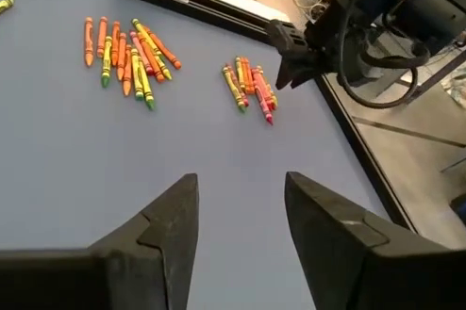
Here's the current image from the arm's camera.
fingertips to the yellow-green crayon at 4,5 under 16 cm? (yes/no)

no

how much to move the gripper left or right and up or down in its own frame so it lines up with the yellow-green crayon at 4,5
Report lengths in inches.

9.7 in left and 3.0 in up

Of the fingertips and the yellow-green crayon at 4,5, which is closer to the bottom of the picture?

the fingertips

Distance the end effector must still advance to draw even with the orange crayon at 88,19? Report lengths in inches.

approx. 13.3 in

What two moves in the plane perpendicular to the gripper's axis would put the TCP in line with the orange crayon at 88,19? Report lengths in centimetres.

17.0 cm left and 6.1 cm up

